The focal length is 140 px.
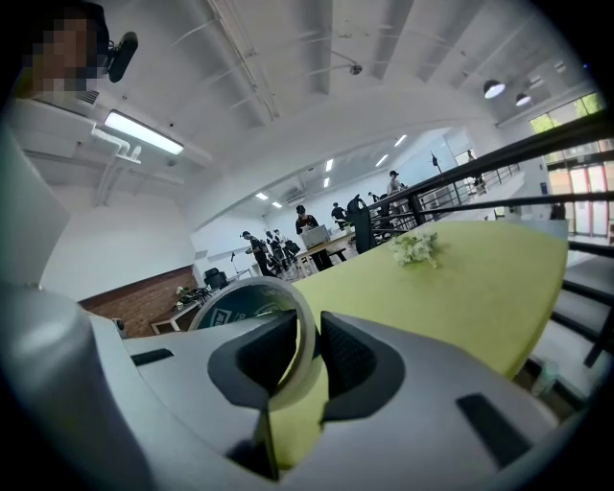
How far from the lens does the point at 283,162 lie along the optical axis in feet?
8.150

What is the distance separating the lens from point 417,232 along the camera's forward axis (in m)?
0.456

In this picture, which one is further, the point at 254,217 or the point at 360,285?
the point at 254,217

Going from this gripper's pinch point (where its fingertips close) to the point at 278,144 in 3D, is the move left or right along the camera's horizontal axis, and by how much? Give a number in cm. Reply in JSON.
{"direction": "left", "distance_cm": 54.4}

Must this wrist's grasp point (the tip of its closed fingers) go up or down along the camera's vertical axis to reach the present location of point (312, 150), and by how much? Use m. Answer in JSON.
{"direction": "up", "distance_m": 1.757}

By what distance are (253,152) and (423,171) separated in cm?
501.3

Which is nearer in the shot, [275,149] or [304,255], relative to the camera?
[304,255]

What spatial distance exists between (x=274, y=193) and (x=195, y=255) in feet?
12.058

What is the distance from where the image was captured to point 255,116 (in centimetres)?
219.3

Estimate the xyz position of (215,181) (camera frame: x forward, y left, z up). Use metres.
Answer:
(2.619, 1.934, 1.267)

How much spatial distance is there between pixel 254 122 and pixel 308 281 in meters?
3.213

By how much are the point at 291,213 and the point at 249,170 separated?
3.432 meters

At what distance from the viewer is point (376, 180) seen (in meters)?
5.255

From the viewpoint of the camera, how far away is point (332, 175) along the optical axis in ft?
17.139

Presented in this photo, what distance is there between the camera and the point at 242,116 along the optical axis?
2038mm

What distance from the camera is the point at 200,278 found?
2.742 metres

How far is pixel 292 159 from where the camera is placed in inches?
97.12

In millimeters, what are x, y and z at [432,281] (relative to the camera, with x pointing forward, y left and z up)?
(300, -324, -103)

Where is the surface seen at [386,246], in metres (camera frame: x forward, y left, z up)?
(0.731, -0.428, -0.027)

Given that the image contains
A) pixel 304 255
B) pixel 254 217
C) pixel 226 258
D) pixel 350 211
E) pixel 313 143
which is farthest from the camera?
pixel 254 217

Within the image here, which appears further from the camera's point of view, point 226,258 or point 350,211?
point 226,258

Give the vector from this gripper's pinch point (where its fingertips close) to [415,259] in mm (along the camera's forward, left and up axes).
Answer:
(322, -380, -7)

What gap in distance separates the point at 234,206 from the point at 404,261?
10.181ft

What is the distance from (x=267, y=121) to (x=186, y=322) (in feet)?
13.975

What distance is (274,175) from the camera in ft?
8.274

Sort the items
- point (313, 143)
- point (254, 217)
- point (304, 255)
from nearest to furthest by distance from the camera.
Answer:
point (304, 255)
point (313, 143)
point (254, 217)

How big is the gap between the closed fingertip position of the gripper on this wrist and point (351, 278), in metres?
0.504
